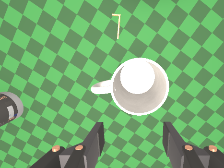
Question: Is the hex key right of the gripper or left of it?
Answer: left

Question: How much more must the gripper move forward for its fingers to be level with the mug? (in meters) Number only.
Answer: 0.139

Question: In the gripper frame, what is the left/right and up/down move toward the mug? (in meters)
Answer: right: 0.007 / up: 0.017

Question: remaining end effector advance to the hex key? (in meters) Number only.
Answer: 0.140

